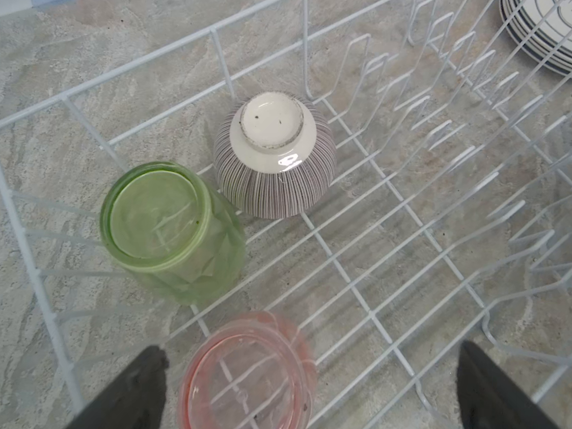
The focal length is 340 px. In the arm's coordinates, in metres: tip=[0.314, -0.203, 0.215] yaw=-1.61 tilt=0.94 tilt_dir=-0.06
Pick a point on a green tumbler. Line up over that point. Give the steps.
Green tumbler: pixel (168, 221)
Going straight down, the gripper lands at: (297, 360)
Error right in the image ≈ -0.076 m
Error up in the image ≈ 0.068 m
Image right, in the arm's axes = (cos(yaw), sin(yaw)) = (cos(-1.61), sin(-1.61)) = (-0.039, -0.999)
Image up, in the arm's axes = (-sin(yaw), cos(yaw)) = (0.999, -0.039)
Move = error right · image right + error up · image up = -0.076 · (-0.039, -0.999) + 0.068 · (0.999, -0.039) = (0.071, 0.073) m
New position = tip + move = (0.314, -0.203) + (0.071, 0.073) = (0.385, -0.130) m
Distance to move = √(0.071² + 0.073²) = 0.102 m
Lined up before moving (within 0.02 m)? 0.102 ≥ 0.02, so no
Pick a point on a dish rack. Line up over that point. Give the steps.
Dish rack: pixel (538, 211)
Going straight down, the gripper lands at: (297, 360)
Error right in the image ≈ 0.238 m
Error up in the image ≈ 0.117 m
Image right, in the arm's axes = (cos(yaw), sin(yaw)) = (cos(-1.61), sin(-1.61)) = (-0.039, -0.999)
Image up, in the arm's axes = (-sin(yaw), cos(yaw)) = (0.999, -0.039)
Move = error right · image right + error up · image up = 0.238 · (-0.039, -0.999) + 0.117 · (0.999, -0.039) = (0.108, -0.242) m
New position = tip + move = (0.314, -0.203) + (0.108, -0.242) = (0.422, -0.445) m
Distance to move = √(0.108² + (-0.242)²) = 0.265 m
Lined up before moving (within 0.02 m)? 0.265 ≥ 0.02, so no
